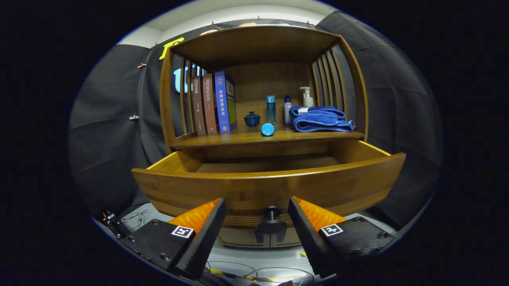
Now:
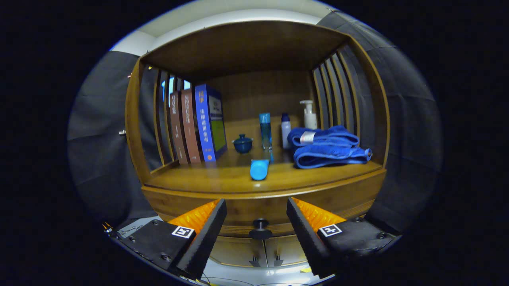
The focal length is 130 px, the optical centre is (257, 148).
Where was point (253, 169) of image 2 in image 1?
[262, 128]
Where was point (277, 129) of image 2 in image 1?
[281, 109]
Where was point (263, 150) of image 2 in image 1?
hidden
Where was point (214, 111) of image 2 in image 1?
[229, 92]
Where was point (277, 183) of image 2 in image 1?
[281, 137]
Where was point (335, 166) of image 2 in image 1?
[326, 131]
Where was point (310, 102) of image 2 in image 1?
[308, 88]
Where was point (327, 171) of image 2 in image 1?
[318, 133]
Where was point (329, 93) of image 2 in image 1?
[324, 81]
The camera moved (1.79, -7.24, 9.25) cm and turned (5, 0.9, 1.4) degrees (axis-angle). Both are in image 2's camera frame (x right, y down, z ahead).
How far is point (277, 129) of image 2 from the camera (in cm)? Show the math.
Match in image 1: (281, 109)
Lens distortion: too large to triangulate
Estimated depth ≈ 51.9 cm
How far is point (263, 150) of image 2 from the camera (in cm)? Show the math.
Match in image 1: hidden, so can't triangulate
Estimated depth ≈ 45.0 cm
